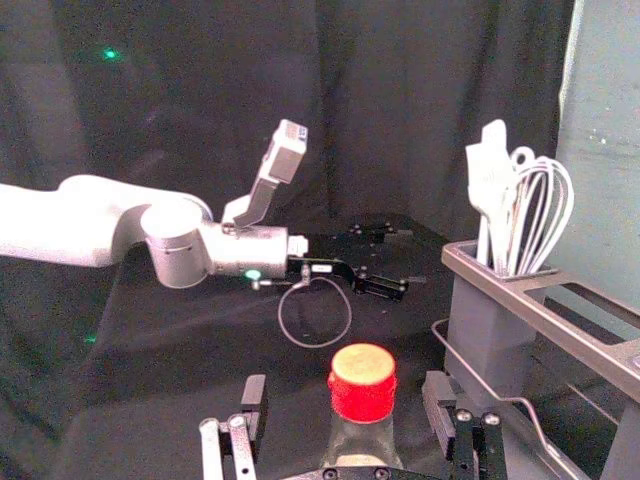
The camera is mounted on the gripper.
Tell me the distance from the viewpoint to pixel 225,239. [centimetres]
=> 41.3 centimeters
The red cap at 362,381 vs pixel 99,257, which is nearer the lens?
=> the red cap at 362,381
What's the depth of pixel 115,315 in this frame? [centimetres]
=> 53.6 centimeters
How far off is pixel 77,441 from whoever took this picture? [centimetres]
=> 35.1 centimeters
When you look at this picture and think about how far things are from the camera, which would you say is nearer, pixel 516,430 or pixel 282,46?
=> pixel 516,430
How far into the scene is pixel 332,45, counting from the camera? [centimetres]
=> 75.8 centimeters
Could you work out the distance between pixel 282,46 and pixel 516,430? [centimetres]
=> 70.3 centimeters
